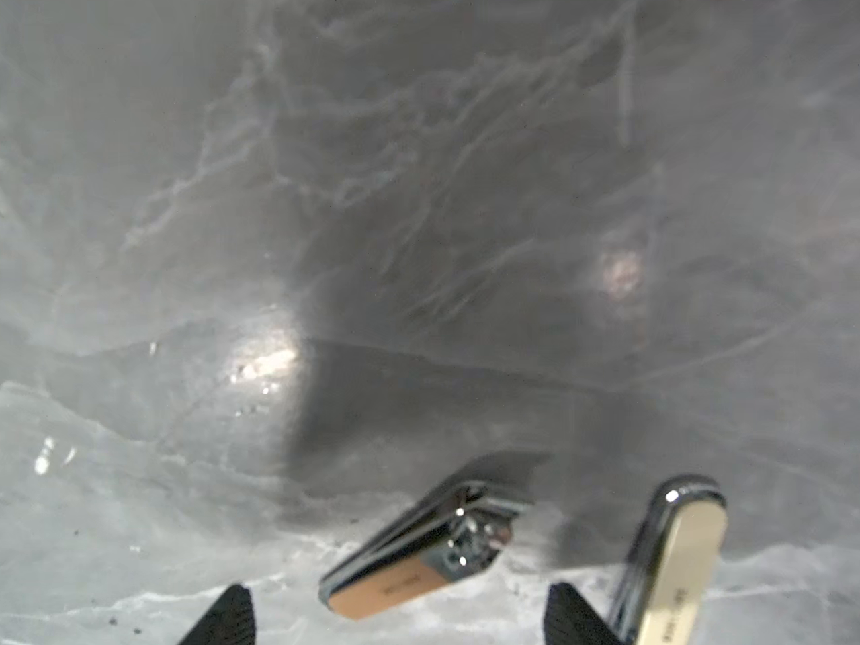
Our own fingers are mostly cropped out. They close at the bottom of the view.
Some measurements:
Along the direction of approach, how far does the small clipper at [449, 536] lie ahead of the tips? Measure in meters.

0.010 m

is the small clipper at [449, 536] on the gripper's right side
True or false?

True

